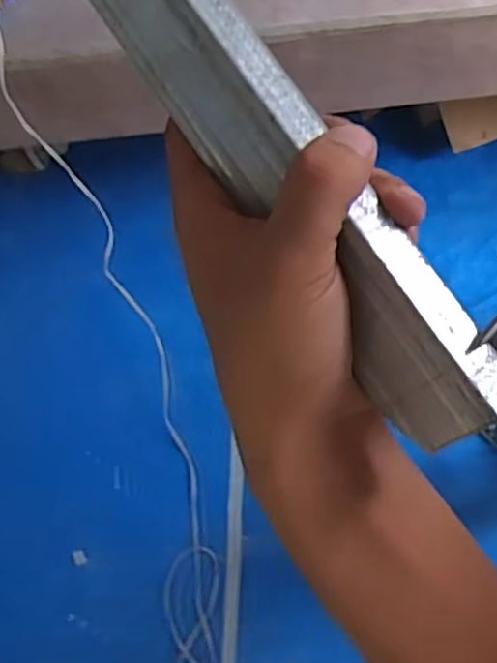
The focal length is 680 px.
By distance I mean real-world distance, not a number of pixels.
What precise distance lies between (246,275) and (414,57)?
0.799 metres

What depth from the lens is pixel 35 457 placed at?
61.78 inches

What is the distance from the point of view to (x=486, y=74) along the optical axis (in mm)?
915

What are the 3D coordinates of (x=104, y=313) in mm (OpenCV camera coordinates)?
(-296, -56, 1550)

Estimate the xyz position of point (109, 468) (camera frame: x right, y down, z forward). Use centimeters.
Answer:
(-26.8, 26.3, 153.0)

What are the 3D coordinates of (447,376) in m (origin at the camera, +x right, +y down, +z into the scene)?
(0.061, 0.013, 0.205)

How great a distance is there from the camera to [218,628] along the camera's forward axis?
4.619 feet

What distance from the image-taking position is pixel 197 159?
25.6 centimetres

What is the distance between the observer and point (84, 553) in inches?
59.47

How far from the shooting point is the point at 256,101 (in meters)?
0.212

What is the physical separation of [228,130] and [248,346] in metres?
0.079

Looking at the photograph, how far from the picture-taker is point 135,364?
1.520 m

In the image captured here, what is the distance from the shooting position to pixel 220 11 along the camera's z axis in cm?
21.8

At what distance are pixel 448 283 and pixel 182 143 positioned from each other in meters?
1.219

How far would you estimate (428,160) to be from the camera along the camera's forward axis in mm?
1427
